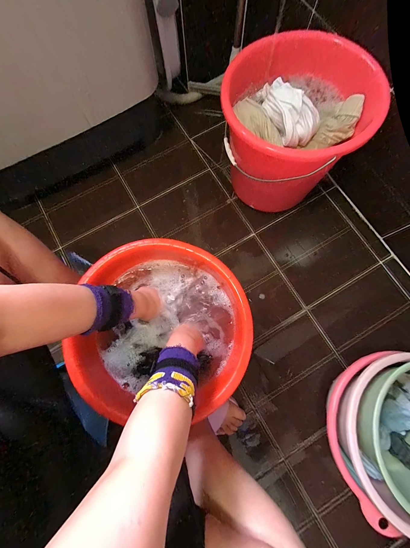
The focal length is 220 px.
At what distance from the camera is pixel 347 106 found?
53.2 centimetres

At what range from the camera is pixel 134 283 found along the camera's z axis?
0.498 metres

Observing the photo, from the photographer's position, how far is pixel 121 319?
1.236ft

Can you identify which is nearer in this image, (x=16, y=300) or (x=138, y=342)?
(x=16, y=300)

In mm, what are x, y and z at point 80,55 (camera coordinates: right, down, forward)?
(-237, -413, 410)

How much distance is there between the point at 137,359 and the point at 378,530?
2.056ft

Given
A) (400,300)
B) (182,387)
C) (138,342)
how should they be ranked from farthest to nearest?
(400,300), (138,342), (182,387)

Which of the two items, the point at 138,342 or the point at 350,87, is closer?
the point at 138,342

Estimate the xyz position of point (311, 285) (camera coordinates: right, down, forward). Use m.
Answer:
(0.360, 0.039, 0.730)

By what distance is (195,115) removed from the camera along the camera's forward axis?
922mm

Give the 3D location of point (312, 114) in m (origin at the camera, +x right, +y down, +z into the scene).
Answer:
(0.242, -0.360, 0.489)

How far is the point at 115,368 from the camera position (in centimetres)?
46.1

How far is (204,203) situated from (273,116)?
1.111ft

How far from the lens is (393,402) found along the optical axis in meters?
0.529

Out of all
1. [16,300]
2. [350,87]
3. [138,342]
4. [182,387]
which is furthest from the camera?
[350,87]

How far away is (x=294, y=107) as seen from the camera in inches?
18.59

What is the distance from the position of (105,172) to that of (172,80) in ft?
1.298

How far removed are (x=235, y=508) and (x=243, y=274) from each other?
533 mm

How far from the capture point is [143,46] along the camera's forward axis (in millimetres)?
479

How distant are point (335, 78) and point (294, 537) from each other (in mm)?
938

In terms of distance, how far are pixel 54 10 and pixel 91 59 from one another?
0.127 metres

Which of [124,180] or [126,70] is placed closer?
[126,70]

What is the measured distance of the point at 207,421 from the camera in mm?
472
